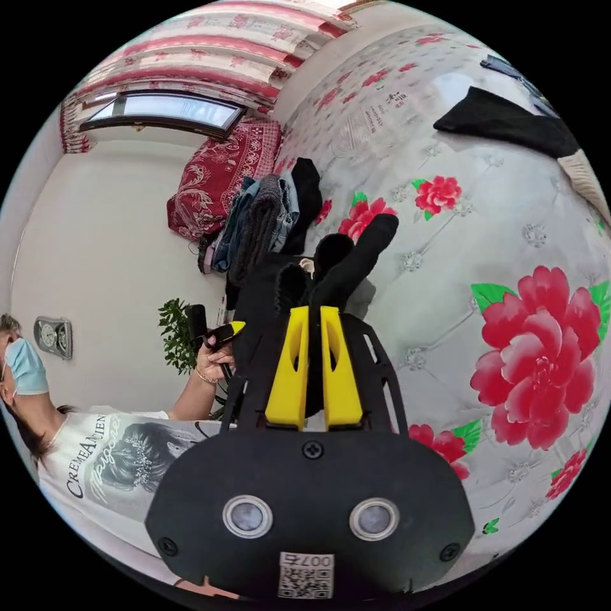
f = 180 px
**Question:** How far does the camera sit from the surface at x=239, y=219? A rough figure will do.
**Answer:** about 29 inches

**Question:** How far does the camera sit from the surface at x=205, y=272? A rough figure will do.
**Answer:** about 72 inches

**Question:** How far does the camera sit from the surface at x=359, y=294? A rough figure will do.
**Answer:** about 19 inches

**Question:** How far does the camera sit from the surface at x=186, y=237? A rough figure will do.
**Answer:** about 69 inches

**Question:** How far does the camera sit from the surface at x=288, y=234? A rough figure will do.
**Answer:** about 30 inches

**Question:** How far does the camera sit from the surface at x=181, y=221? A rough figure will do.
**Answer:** about 62 inches

